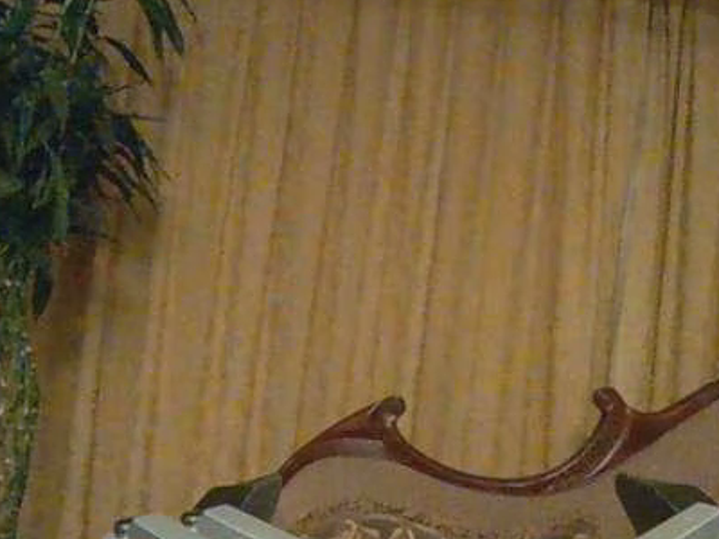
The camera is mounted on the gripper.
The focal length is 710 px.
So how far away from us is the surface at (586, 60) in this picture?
2.376 m
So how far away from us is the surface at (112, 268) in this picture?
2.400 m
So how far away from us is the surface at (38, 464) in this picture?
2.338 m
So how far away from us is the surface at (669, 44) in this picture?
2.380 m
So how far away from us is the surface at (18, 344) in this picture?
1.794 m
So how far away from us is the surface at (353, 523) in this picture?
1.516 m
